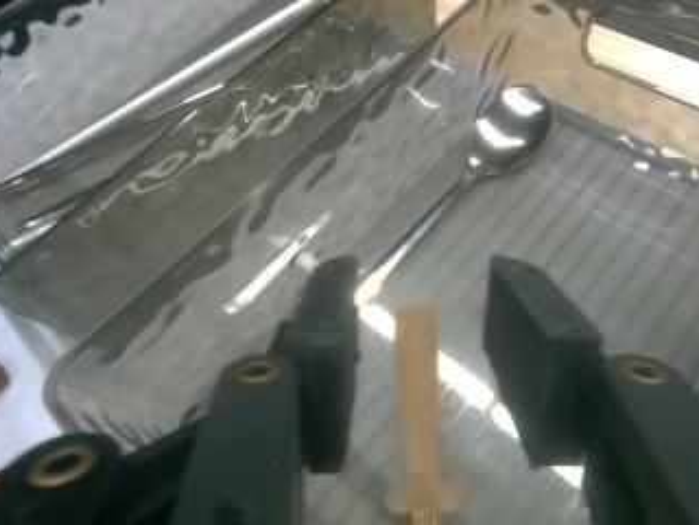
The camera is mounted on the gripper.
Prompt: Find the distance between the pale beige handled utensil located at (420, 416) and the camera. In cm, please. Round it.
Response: 19 centimeters

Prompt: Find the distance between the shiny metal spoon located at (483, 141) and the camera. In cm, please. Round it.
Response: 23 centimeters

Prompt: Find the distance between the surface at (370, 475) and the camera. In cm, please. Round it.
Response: 18 centimeters

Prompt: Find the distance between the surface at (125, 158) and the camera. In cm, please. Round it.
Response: 29 centimeters

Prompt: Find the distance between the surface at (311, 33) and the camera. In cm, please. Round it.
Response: 21 centimeters

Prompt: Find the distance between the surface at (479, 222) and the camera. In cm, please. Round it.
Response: 23 centimeters

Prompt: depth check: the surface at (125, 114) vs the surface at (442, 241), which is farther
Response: the surface at (125, 114)

